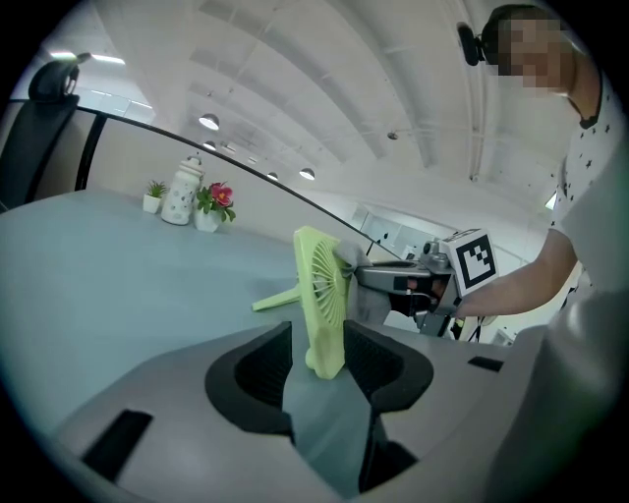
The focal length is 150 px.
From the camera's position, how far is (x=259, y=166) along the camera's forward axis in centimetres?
534.8

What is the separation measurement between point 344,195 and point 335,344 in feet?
16.28

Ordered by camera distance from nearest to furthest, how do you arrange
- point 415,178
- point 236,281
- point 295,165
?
1. point 236,281
2. point 415,178
3. point 295,165

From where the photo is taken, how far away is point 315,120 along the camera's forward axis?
3163mm

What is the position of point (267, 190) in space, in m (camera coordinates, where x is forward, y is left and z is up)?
(0.596, 0.205, 0.258)

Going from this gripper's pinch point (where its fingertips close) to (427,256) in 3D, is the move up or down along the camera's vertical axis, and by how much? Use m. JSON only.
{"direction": "up", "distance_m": 0.043}

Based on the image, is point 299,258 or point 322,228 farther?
point 322,228

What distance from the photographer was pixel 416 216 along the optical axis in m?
3.19

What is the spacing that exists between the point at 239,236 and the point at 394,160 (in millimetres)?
4684

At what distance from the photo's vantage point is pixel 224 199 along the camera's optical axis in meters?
0.34

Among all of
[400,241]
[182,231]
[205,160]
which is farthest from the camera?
[400,241]

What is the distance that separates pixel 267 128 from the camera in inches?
150.55

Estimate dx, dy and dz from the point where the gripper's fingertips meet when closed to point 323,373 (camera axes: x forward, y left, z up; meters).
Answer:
(0.002, 0.001, -0.059)

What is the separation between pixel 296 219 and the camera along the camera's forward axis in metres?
0.74

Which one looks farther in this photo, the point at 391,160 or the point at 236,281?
the point at 391,160

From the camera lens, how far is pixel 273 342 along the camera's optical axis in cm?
7.2

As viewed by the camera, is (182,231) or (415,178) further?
(415,178)

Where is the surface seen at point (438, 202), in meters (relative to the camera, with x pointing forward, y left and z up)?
(2.786, -2.853, 1.096)

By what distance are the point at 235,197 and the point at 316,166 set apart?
5.79m

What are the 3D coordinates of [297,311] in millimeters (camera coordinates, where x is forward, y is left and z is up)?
(228, 30, -100)

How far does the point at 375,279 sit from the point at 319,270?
87mm

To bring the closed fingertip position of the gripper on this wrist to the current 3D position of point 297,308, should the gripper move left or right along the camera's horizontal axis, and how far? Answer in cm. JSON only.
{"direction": "left", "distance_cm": 3.9}

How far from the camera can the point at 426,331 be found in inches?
6.62

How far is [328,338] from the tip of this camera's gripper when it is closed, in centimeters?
3.9

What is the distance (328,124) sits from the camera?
10.416ft

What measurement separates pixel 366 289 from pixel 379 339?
0.15 meters

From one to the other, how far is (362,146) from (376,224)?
2.92 metres
